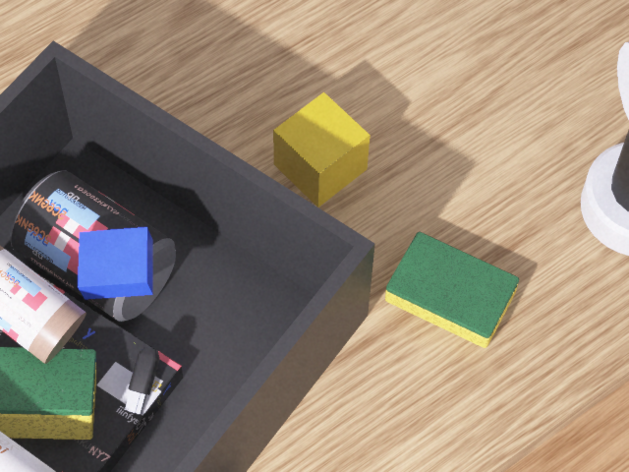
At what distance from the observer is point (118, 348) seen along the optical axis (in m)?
1.211

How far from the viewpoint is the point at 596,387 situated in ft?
4.039

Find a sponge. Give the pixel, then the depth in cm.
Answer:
[451, 289], 124.2 cm

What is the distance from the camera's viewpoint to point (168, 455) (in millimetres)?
1197

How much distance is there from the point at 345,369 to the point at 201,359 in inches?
4.35

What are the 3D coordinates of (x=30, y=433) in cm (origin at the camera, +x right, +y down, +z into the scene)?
(-20.3, 14.1, 114.9)

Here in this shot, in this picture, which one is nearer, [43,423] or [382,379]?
[43,423]

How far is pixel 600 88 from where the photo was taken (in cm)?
136.2

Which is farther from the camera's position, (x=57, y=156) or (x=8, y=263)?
(x=57, y=156)

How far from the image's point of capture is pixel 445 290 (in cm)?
124.2

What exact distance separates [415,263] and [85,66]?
0.968 feet

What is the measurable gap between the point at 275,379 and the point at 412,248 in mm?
195

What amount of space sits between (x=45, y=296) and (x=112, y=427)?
11.5cm

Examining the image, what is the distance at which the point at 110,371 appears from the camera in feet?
3.944

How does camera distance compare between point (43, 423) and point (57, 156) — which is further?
point (57, 156)

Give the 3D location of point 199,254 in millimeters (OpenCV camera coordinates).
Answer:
(-92, 14, 1278)

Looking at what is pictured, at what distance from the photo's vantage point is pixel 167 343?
1240mm

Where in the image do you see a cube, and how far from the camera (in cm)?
(320, 149), 126.5 cm

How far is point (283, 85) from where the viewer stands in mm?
1359
